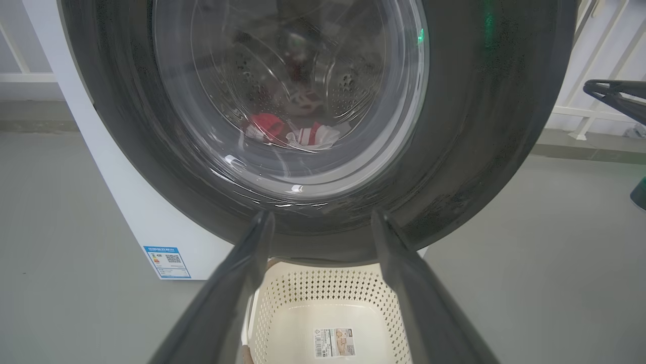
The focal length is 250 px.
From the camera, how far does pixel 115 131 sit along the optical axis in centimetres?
32.0

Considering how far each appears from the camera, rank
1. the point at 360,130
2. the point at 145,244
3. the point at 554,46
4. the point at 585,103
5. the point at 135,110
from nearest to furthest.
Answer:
the point at 554,46 → the point at 135,110 → the point at 360,130 → the point at 145,244 → the point at 585,103

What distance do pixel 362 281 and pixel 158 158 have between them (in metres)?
0.45

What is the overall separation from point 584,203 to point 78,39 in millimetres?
1559

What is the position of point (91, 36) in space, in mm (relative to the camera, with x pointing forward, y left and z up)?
(255, 257, 175)

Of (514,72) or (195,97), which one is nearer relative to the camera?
(514,72)

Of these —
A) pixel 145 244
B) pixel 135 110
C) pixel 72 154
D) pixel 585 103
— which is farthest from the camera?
pixel 585 103

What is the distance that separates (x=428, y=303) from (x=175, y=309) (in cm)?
64.2

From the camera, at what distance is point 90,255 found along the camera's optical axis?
644mm

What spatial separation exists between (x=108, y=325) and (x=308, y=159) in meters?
0.56

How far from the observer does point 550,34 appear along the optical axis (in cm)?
17.4

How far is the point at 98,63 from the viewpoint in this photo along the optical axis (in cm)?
27.0

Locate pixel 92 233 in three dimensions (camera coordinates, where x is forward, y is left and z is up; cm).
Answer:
(70.5, 68.5, -11.1)

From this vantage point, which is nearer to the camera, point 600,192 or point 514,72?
point 514,72

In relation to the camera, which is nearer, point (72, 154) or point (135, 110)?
point (135, 110)

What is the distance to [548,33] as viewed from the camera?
0.17m

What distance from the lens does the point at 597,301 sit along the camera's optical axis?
62.5 cm

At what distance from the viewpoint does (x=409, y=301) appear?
0.07 meters

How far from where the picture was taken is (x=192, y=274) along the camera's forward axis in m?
0.56

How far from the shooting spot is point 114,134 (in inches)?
12.67

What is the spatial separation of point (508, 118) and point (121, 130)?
17.68 inches

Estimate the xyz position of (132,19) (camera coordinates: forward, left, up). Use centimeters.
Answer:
(26.5, 21.7, 20.0)

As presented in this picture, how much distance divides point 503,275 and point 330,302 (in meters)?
0.50
